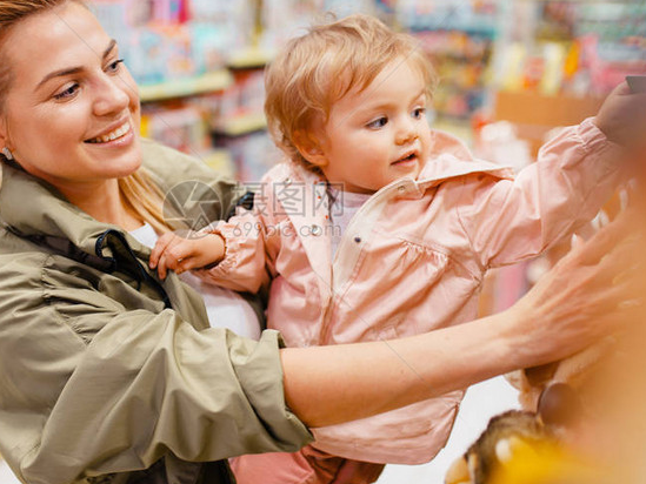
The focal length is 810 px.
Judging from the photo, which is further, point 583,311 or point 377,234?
point 377,234

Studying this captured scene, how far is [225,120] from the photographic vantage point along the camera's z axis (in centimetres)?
395

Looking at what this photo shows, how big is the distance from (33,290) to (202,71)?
2.68 metres

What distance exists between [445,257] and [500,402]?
140 mm

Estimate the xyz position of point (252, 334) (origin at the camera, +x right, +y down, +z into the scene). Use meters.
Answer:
(-0.08, 0.11, 0.96)

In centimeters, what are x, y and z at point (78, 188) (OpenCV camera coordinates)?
(-32, -7, 102)

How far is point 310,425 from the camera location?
2.66ft

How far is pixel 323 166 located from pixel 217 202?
0.29 meters

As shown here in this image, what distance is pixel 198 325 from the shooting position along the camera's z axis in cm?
96

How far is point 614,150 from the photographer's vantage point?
1.92 ft

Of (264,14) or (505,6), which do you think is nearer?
(264,14)

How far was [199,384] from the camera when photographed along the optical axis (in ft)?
2.54

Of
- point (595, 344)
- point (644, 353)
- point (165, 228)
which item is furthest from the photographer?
point (165, 228)

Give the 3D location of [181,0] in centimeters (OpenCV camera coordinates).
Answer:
(-61, -104, 343)

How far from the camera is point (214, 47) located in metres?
3.49

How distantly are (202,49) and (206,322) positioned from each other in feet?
8.46

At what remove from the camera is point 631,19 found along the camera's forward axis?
51 centimetres

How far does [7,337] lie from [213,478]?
326 mm

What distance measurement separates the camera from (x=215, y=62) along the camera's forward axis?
359 cm

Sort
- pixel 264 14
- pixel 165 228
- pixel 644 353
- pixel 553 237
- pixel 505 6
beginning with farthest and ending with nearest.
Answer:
pixel 505 6, pixel 264 14, pixel 165 228, pixel 553 237, pixel 644 353

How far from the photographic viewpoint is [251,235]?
92 centimetres

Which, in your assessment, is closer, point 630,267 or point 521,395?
point 630,267

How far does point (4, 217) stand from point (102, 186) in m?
0.14
